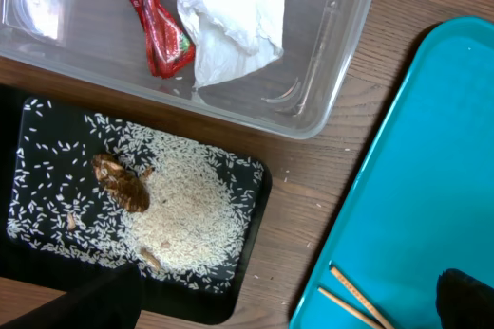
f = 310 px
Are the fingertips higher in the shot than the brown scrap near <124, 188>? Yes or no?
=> No.
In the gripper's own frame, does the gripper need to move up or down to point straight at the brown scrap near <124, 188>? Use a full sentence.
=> For pointing at the brown scrap near <124, 188>, the required vertical shift in the gripper frame is down.
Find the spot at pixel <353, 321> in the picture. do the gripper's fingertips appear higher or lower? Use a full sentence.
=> The gripper's fingertips are higher in the picture.
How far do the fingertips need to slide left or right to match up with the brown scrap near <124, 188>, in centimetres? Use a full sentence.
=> The horizontal offset in the image from the tool tip to the brown scrap near <124, 188> is 16.5 cm left.
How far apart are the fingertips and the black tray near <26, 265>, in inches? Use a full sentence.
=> The separation between the fingertips and the black tray near <26, 265> measures 14.8 in.
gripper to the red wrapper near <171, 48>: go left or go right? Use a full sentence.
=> From the hand's current position, the red wrapper near <171, 48> is to the left.
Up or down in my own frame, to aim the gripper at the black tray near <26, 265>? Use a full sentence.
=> In the tool frame, the vertical direction toward the black tray near <26, 265> is down.
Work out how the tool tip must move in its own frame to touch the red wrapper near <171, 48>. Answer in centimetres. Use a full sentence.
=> In the end effector's own frame, reaching the red wrapper near <171, 48> takes a move of 10.8 cm left, 5.0 cm up and 22.6 cm forward.
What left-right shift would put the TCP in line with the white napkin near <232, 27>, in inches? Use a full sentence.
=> To line the gripper up with the white napkin near <232, 27>, it needs to move 2.0 in left.
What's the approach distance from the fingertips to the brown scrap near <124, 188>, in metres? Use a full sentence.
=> To be level with the brown scrap near <124, 188>, the gripper must still advance 0.195 m.
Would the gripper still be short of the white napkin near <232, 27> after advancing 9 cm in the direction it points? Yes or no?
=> Yes
